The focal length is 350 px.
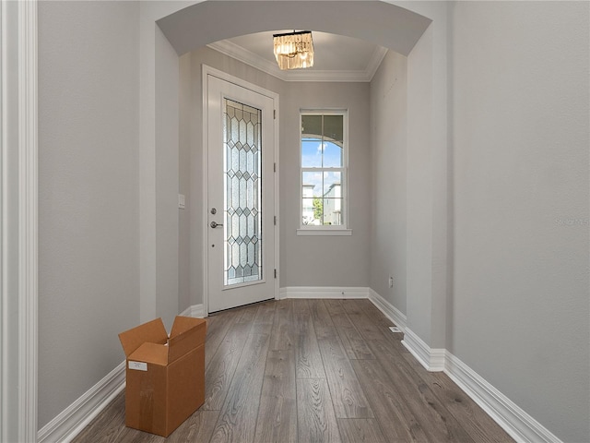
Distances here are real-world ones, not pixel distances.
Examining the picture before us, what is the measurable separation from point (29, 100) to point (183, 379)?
1.22 m

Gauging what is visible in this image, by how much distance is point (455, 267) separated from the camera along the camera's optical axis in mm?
2018

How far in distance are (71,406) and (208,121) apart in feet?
8.60

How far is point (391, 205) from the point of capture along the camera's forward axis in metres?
3.43

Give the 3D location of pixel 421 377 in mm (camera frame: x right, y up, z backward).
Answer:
(722, -890, -2002)

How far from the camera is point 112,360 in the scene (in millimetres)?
1784

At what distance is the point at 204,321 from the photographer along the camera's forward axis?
5.45 ft

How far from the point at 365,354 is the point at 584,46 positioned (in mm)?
1965

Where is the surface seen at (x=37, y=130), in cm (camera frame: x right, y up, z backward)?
(-90, 32, -123)

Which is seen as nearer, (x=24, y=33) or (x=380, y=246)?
(x=24, y=33)

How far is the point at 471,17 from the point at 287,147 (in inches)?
100

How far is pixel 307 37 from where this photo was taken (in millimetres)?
3045

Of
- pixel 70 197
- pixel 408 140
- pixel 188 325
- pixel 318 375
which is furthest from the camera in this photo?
pixel 408 140

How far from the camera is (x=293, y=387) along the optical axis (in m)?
1.88

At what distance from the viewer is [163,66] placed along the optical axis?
220cm

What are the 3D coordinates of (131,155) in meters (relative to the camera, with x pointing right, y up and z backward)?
(-0.92, 0.37, -1.98)

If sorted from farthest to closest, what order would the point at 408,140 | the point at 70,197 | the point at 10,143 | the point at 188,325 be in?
the point at 408,140, the point at 188,325, the point at 70,197, the point at 10,143

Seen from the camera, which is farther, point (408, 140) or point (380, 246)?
point (380, 246)

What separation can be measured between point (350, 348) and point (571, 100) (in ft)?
6.29

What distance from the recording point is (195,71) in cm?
331

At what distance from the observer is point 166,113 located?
7.34ft

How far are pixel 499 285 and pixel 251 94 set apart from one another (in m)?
3.09

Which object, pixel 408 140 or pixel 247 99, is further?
pixel 247 99
